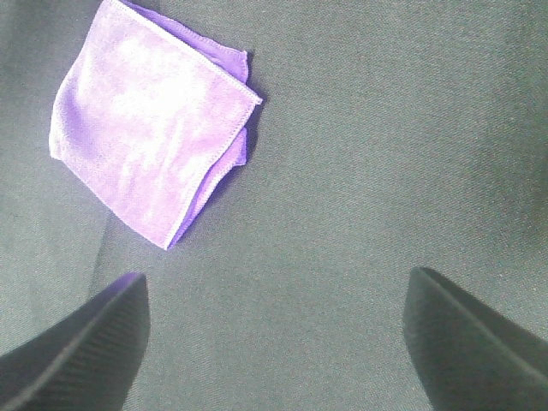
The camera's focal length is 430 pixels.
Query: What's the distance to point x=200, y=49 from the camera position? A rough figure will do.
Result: 14 inches
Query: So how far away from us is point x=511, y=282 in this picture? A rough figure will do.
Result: 13 inches
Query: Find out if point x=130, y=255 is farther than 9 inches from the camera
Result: yes
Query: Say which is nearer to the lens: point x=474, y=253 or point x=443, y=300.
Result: point x=443, y=300
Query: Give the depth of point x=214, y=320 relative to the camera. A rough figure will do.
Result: 15 inches
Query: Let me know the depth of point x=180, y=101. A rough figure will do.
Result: 14 inches
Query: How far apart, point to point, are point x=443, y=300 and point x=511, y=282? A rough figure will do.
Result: 10 inches
